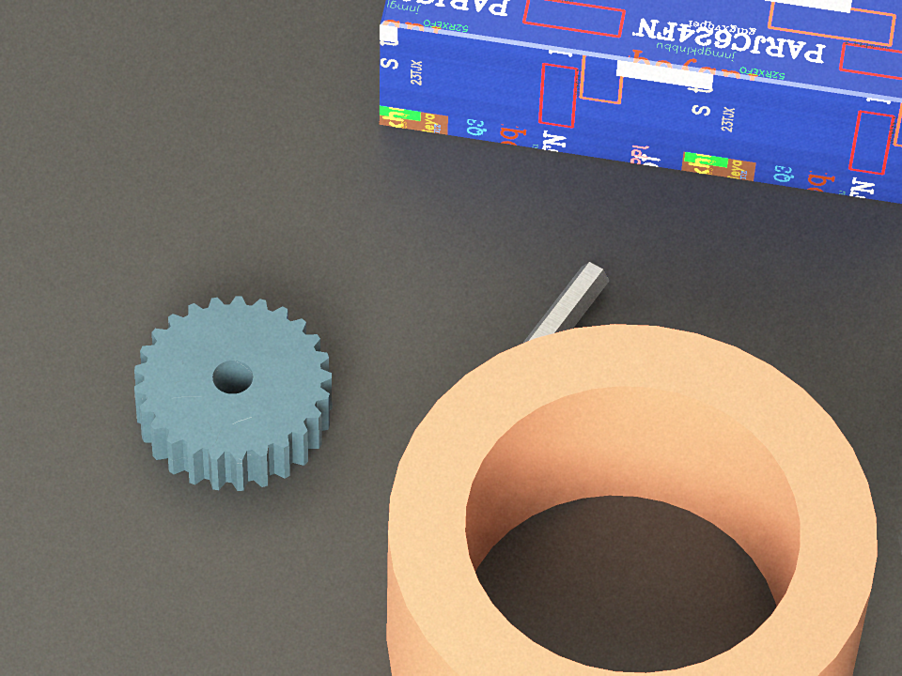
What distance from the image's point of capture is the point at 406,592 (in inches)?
34.26

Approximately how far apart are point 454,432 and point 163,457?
0.087 m

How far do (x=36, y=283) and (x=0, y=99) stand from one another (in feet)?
0.193

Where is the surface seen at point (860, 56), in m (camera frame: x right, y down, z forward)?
(0.101, -0.070, 0.966)

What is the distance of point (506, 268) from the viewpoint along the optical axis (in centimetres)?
98.0

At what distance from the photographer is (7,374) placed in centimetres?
95.9

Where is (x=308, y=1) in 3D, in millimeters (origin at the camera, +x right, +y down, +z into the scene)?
(-38, -89, 1027)

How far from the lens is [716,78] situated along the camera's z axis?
37.94 inches

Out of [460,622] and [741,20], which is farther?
[741,20]

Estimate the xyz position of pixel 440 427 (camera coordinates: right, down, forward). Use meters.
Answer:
(-0.002, 0.021, 0.895)

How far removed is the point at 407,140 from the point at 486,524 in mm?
127

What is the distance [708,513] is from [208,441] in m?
0.121

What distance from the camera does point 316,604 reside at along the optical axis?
92.4 centimetres

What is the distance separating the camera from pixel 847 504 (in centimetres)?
88.6

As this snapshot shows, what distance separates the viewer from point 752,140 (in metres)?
0.981

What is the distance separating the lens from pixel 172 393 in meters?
0.940

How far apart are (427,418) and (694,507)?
7.9 cm

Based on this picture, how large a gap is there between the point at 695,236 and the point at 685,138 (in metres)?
0.025

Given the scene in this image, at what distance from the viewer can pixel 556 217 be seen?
0.989 m

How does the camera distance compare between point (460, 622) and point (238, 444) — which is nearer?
point (460, 622)
